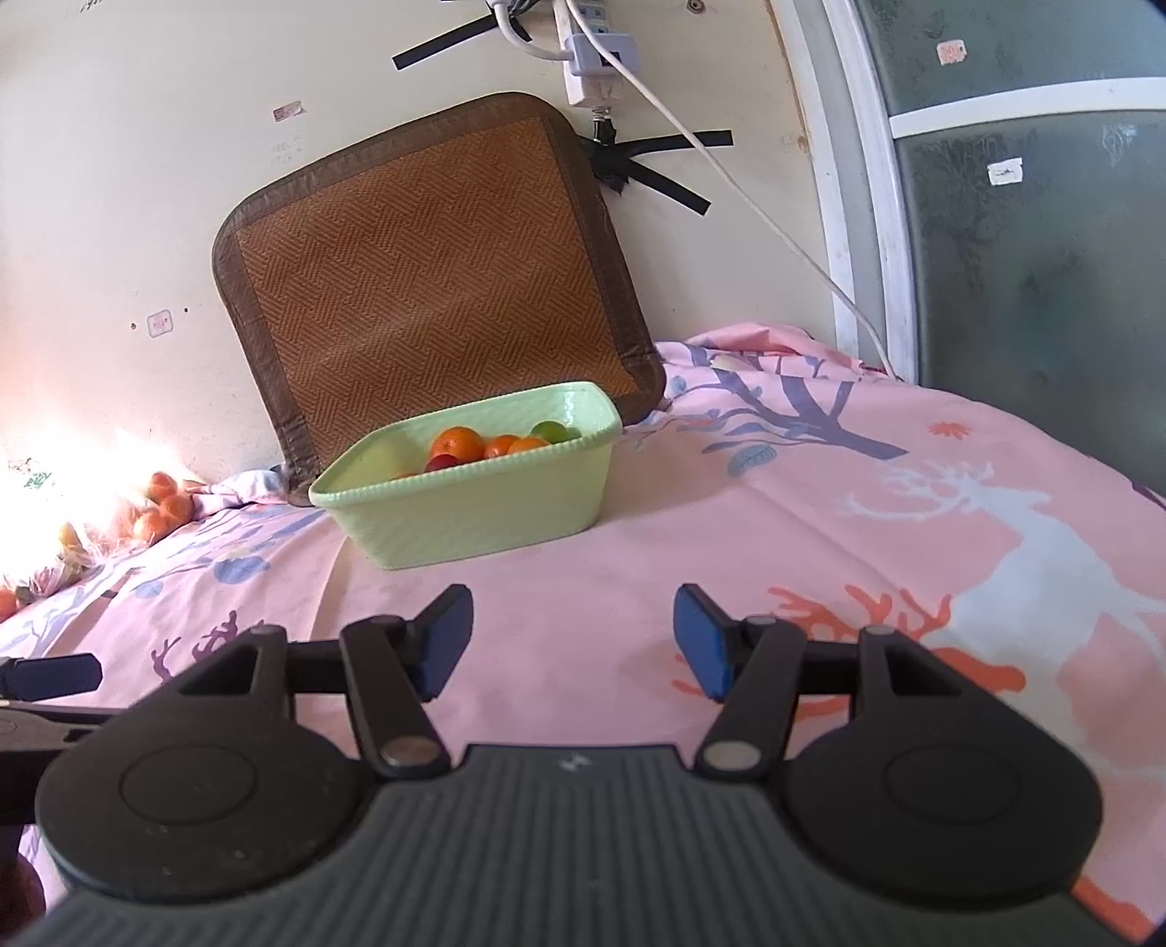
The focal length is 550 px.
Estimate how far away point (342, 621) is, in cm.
24.3
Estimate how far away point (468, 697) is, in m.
0.182
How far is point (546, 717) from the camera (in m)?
0.167
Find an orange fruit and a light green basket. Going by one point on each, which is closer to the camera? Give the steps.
Orange fruit: at (459, 442), depth ≈ 37.8 cm
Light green basket: at (540, 494), depth ≈ 26.7 cm
Comparison: 26.7 < 37.8
Closer: light green basket
